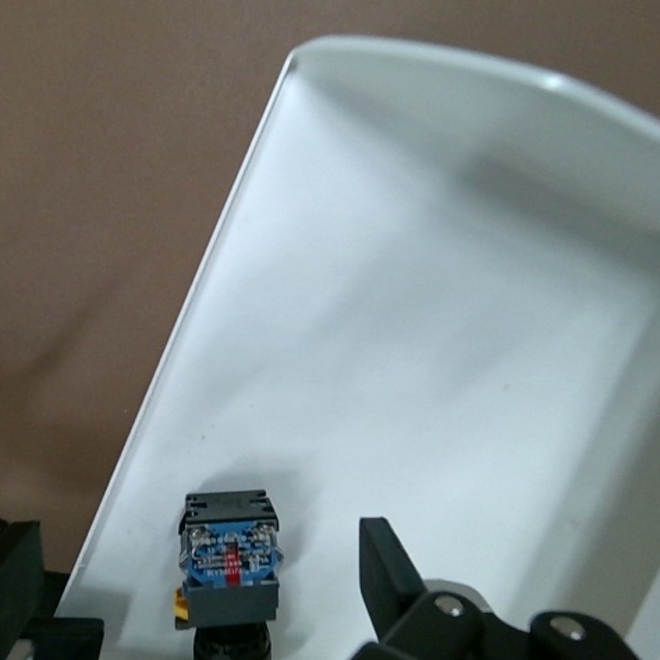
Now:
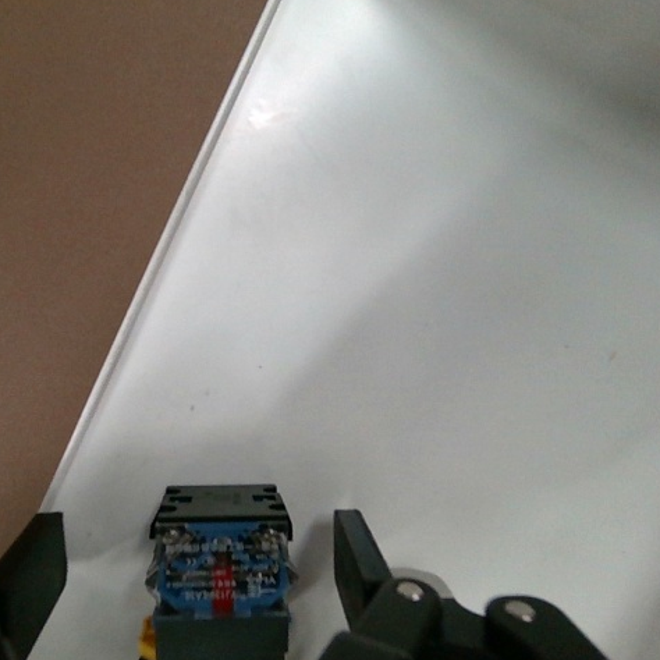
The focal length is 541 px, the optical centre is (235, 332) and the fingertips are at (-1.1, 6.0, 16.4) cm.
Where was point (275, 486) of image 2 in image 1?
[264, 491]
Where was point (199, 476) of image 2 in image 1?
[210, 486]
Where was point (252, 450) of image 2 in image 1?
[247, 465]
